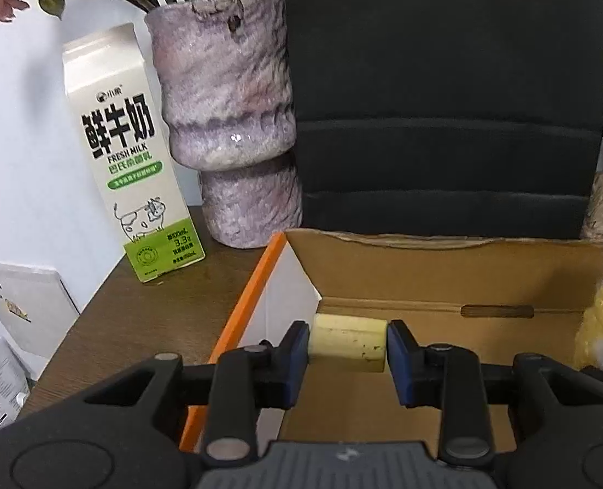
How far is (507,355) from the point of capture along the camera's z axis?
0.831 feet

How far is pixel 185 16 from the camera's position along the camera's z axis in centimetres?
26.7

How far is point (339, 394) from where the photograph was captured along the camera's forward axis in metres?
0.25

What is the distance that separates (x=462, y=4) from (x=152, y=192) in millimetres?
295

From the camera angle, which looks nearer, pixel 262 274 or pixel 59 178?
pixel 262 274

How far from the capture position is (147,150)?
0.33m

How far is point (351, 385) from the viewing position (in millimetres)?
260

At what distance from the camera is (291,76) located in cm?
30.0

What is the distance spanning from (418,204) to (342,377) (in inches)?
6.32

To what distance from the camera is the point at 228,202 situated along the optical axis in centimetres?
37.9

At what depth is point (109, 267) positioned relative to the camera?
0.66m

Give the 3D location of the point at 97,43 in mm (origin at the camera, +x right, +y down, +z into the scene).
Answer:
(-181, -169, 289)

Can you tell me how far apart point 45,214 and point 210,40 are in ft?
1.74

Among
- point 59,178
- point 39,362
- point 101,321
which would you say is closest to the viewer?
point 101,321

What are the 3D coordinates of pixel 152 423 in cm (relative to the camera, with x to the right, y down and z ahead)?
(-2.9, 3.4, 6.8)

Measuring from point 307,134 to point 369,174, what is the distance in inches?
2.42

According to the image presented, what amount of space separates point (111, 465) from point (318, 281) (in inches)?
10.35

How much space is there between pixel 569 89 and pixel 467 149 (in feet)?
0.32

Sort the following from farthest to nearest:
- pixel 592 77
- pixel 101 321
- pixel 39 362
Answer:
pixel 39 362 → pixel 101 321 → pixel 592 77

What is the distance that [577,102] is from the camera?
0.24 metres

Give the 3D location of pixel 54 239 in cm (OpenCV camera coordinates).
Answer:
(-45.8, -0.5, 65.5)

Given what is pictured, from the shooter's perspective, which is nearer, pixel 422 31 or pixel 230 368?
pixel 230 368

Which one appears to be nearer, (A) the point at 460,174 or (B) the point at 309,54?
(B) the point at 309,54
